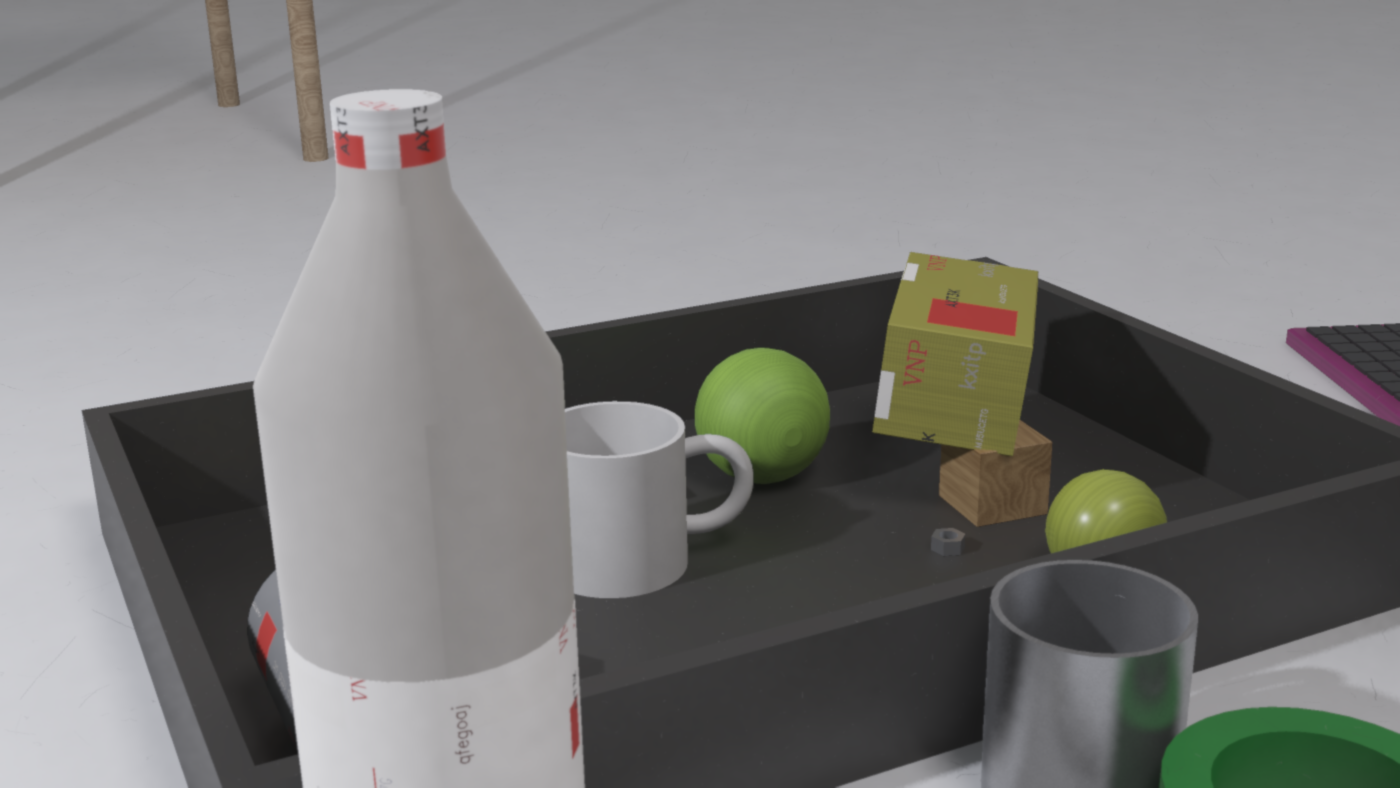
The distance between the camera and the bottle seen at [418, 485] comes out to 430 millimeters.
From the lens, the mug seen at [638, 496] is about 796 millimeters away.
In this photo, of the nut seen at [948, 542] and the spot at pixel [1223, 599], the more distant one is the nut seen at [948, 542].
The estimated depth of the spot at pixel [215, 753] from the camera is 561 millimeters.
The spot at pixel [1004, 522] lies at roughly 887 millimeters from the camera.
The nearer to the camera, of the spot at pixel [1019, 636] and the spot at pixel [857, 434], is the spot at pixel [1019, 636].
